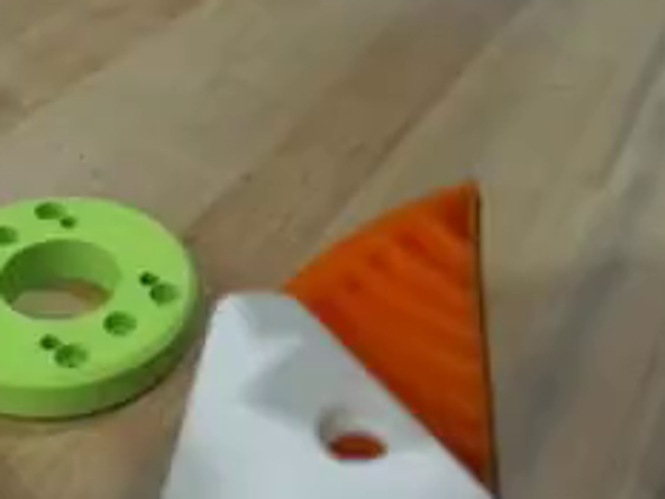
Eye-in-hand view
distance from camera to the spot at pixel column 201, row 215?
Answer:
Looks like 41.9 centimetres.
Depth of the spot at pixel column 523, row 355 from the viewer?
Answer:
About 38.4 centimetres from the camera.
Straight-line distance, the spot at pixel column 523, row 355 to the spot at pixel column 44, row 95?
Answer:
The distance is about 23.7 centimetres.
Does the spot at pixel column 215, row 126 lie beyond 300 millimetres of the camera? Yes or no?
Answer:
Yes.
